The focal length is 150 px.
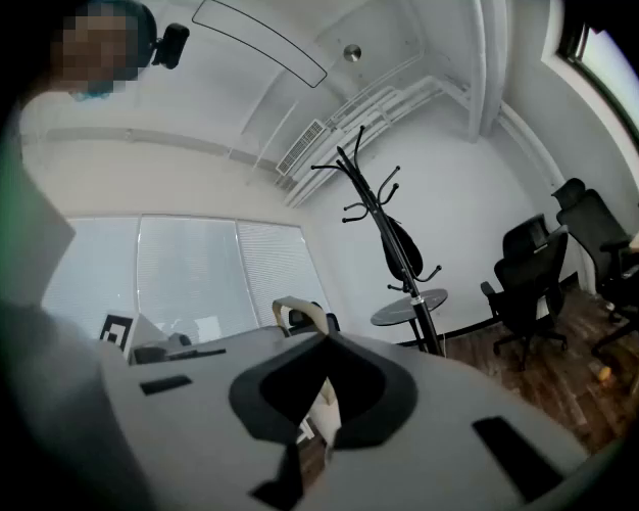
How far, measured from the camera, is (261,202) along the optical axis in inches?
88.74

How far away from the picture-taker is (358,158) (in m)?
2.143

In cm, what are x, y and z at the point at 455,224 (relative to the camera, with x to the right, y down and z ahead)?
(148.9, -34.4, 133.3)

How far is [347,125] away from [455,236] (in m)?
1.912

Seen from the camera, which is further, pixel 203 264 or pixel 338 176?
pixel 338 176

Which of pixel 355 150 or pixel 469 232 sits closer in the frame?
pixel 355 150

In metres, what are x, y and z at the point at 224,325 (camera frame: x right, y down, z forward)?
(-0.921, 0.669, 1.284)

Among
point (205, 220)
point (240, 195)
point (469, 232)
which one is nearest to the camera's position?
point (469, 232)

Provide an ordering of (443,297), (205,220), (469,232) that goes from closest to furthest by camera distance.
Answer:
(443,297)
(469,232)
(205,220)

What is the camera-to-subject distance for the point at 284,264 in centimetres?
206.5

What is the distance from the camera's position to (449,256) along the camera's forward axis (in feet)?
4.560

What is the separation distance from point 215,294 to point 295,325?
845 mm

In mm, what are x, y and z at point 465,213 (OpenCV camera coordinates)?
(1582, -464, 1248)

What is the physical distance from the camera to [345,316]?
7.631 feet

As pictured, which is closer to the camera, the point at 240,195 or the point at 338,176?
the point at 240,195

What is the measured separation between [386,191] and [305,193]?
125.6cm

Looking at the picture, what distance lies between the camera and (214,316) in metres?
1.262

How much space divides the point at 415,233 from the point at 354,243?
0.869 m

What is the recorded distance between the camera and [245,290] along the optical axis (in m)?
1.577

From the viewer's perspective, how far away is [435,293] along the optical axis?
123.8 centimetres

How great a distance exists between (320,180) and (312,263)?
1.297 meters

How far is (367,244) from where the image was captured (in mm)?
2089

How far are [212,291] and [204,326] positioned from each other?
34.2 cm
